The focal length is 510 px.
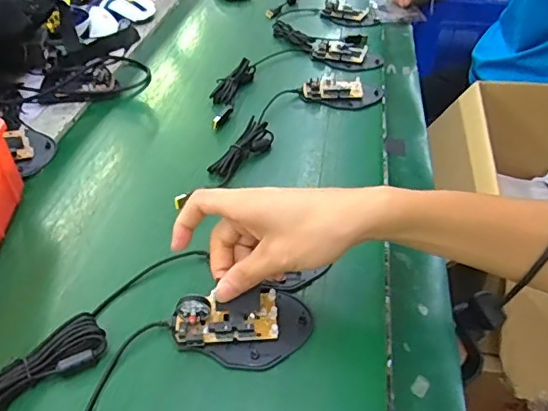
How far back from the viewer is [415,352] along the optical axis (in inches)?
15.18

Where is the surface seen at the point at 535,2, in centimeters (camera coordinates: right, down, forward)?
(40.9, -31.8, 80.1)

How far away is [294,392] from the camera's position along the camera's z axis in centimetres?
36.6

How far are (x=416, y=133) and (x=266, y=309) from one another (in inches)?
12.45

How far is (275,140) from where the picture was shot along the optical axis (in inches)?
24.24

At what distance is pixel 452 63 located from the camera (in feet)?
6.196

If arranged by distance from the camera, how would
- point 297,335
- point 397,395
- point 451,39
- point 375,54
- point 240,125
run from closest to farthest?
point 397,395
point 297,335
point 240,125
point 375,54
point 451,39

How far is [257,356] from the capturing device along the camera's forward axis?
38.8 cm

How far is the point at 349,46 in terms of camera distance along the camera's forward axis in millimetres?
799

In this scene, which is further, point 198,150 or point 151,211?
point 198,150

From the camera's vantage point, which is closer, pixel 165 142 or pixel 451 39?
pixel 165 142

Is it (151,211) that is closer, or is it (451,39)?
(151,211)

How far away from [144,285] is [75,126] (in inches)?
12.25

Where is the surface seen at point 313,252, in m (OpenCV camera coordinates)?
(0.027, 0.033, 0.358)

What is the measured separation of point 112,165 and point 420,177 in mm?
345

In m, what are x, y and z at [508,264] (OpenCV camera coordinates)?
(0.172, 0.044, 0.375)

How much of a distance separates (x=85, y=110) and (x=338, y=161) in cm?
35.4

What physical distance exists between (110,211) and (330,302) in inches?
9.72

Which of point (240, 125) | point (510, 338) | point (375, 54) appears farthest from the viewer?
point (375, 54)

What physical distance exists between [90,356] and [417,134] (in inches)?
16.93

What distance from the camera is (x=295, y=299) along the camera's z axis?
426 millimetres

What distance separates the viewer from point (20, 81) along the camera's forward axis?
28.41 inches

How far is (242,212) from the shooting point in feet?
1.206
